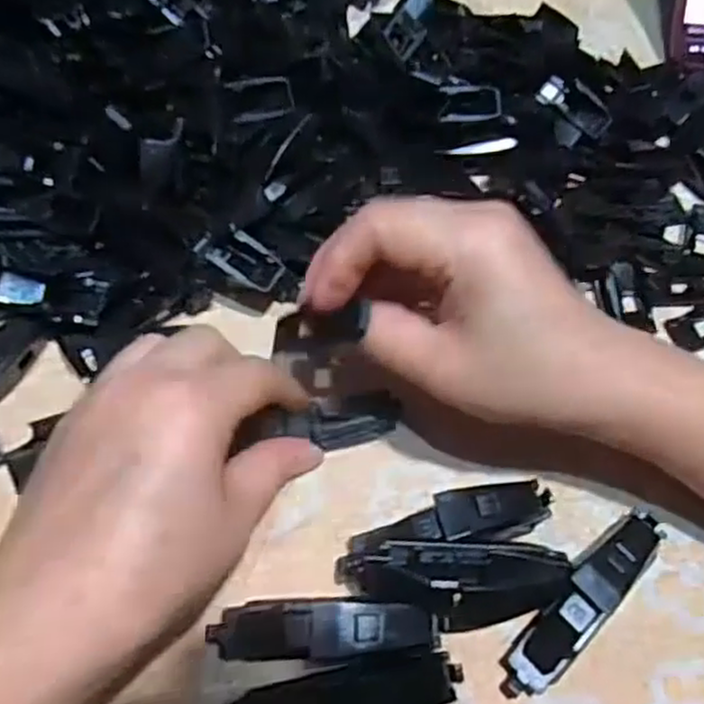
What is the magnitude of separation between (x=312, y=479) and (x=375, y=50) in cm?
22.1

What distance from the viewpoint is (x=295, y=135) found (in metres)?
0.337

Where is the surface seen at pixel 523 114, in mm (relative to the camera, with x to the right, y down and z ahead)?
(88, -122, 348)

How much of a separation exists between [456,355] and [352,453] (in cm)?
8.3

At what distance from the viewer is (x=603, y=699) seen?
0.253m

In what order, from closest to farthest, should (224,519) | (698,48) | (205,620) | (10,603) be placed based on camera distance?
(10,603), (224,519), (205,620), (698,48)

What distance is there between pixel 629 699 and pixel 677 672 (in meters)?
0.021

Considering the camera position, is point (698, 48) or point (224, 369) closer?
point (224, 369)

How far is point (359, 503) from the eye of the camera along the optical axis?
29.0 centimetres

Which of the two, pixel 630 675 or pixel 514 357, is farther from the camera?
pixel 630 675

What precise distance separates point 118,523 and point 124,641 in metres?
0.031

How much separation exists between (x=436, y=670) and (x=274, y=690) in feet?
0.181

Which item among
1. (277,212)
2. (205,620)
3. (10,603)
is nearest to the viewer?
(10,603)

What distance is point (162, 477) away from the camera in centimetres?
22.7

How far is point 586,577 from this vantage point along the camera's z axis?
247 mm

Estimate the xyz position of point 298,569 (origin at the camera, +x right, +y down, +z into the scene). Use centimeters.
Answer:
(-1.8, 8.0, 27.7)

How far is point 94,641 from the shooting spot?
209mm

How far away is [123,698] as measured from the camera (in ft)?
0.863

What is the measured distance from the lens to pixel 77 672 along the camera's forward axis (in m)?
0.207

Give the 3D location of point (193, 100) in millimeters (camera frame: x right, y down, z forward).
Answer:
(-74, -121, 347)

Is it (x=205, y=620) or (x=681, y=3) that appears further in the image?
(x=681, y=3)

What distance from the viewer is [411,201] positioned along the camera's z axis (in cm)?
24.1

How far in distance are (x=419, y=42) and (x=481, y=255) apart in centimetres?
20.7
